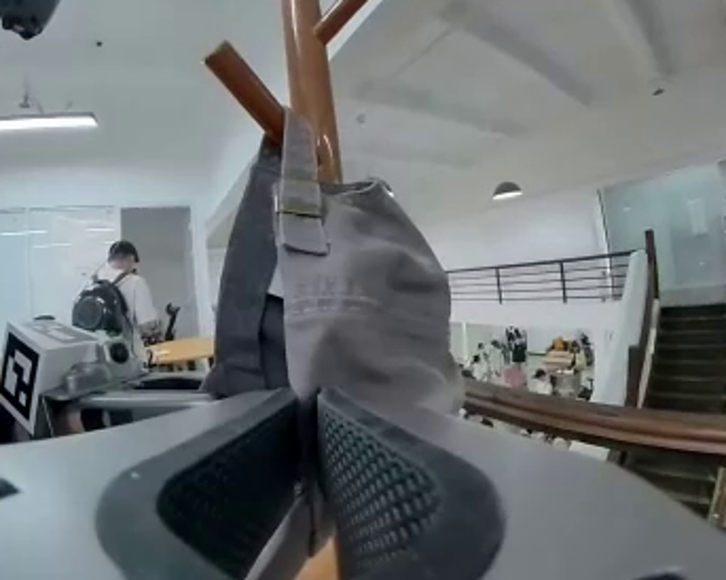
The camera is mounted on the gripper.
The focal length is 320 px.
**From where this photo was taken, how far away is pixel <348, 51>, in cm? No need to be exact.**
125cm

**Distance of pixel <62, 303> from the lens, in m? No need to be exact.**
2.87m

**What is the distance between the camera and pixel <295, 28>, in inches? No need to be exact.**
7in

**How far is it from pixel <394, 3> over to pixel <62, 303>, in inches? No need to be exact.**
174in

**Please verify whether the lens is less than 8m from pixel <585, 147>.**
yes

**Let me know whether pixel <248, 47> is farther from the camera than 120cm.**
yes

